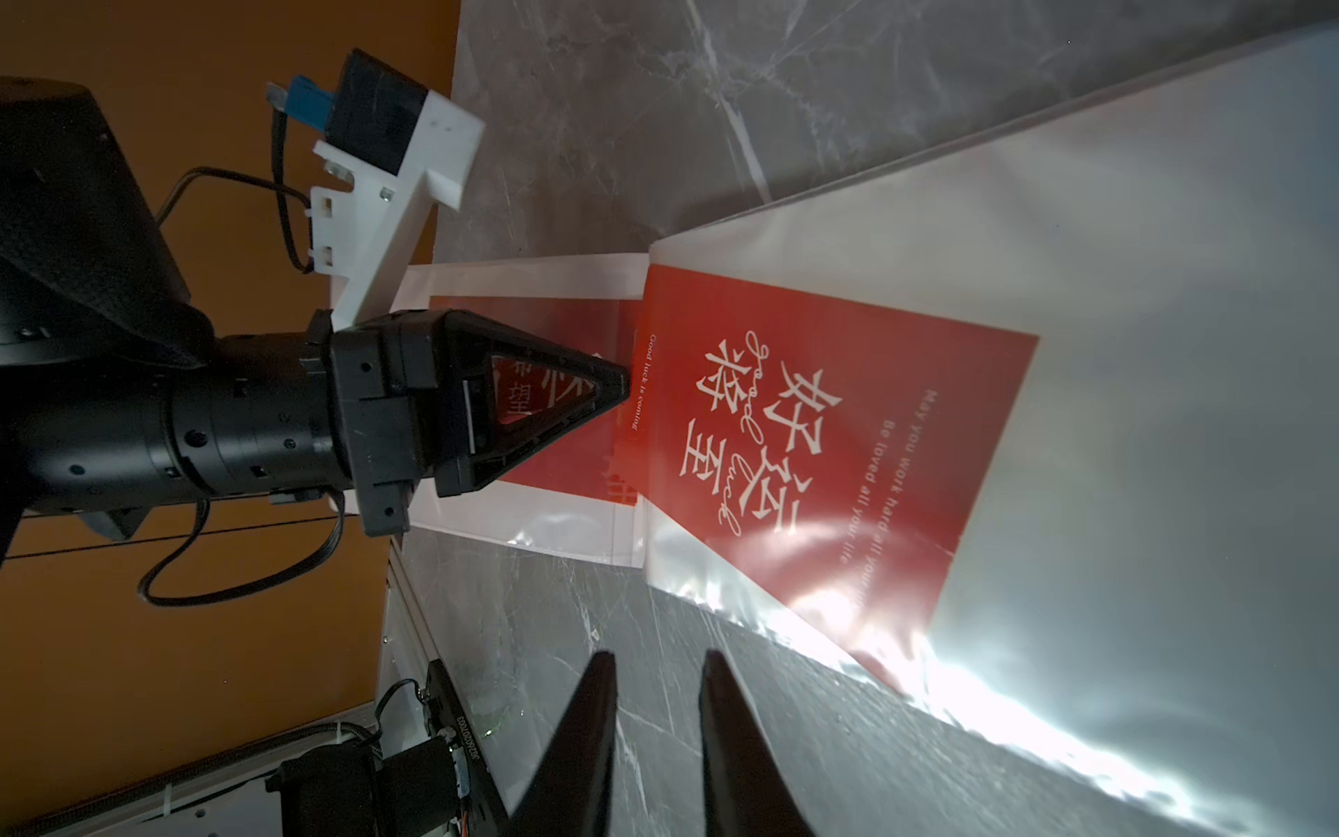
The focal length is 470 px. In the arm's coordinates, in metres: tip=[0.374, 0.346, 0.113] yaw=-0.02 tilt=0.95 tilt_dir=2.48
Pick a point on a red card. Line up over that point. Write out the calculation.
Red card: at (811, 425)
Spot straight below the gripper: (847, 590)
Offset right in the image ≈ -0.011 m
Offset up in the image ≈ 0.049 m
Image right, in the arm's axes = (cos(yaw), sin(yaw)) = (cos(-0.02), sin(-0.02)) = (1.000, -0.020)
Image up, in the arm's axes = (-sin(yaw), cos(yaw)) = (0.020, 1.000)
Move = offset right · image right + offset up · image up = -0.011 · (1.000, -0.020) + 0.049 · (0.020, 1.000) = (-0.010, 0.049) m
Goal = tip + move = (0.374, 0.346) + (-0.010, 0.049) = (0.364, 0.395) m
Length of the move = √((-0.010)² + 0.049²) = 0.050 m
Lined up before moving (within 0.02 m)? 0.050 ≥ 0.02, so no
